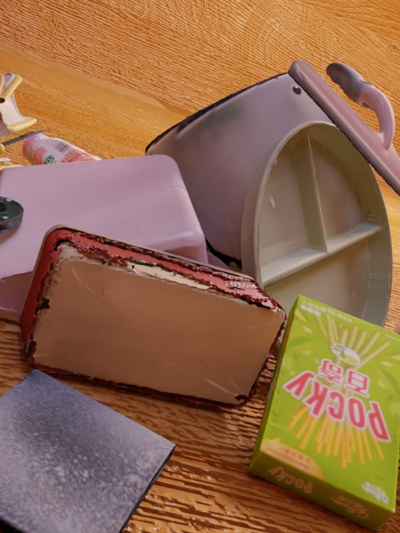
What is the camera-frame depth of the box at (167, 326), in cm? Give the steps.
Edge pixels: (29, 289), (269, 355)
Physical size across the view ≈ 16.7 cm
Size in pixels = sqrt((269 - 29)^2 + (355 - 289)^2) = 249 px
Focal length ≈ 680 px
Distance from the camera = focal length * physical size / size in pixels = 680 * 16.7 / 249 = 45.6 cm
